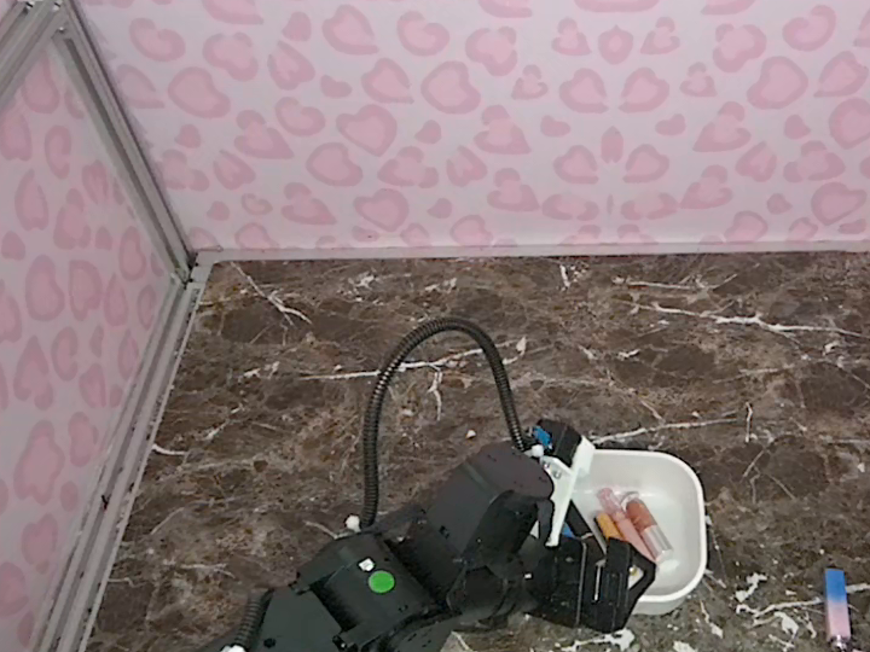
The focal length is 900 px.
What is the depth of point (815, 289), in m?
1.201
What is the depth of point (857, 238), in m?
1.274
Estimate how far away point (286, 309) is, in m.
1.185
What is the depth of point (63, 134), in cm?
102.1
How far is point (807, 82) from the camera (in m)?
1.088
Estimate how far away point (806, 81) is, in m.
1.084
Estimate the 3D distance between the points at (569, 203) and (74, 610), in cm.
75.4
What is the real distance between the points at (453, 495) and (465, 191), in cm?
68.8
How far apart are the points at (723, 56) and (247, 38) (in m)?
0.551
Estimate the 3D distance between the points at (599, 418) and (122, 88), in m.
0.690
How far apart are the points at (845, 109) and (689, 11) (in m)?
0.243
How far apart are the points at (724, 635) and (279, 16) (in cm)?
82.0
